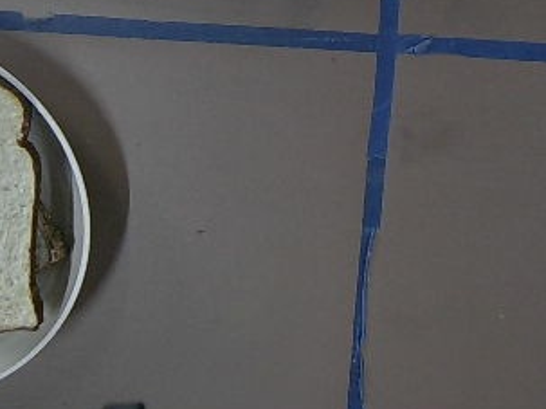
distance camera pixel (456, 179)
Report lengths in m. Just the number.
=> 0.45
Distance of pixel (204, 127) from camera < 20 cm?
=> No
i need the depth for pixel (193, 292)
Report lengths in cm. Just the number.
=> 48
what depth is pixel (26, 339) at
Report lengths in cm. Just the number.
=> 47
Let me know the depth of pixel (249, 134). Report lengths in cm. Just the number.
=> 45
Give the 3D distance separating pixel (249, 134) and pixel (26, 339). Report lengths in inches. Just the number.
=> 6
